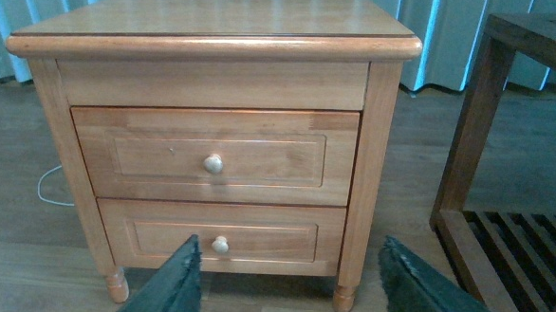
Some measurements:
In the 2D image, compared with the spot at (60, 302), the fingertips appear higher.
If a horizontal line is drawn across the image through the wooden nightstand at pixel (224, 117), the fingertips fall below it.
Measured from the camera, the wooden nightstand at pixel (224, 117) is 47 cm away.
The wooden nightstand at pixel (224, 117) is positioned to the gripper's left.
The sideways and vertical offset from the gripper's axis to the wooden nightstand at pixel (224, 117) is 4 cm to the left and 12 cm down.
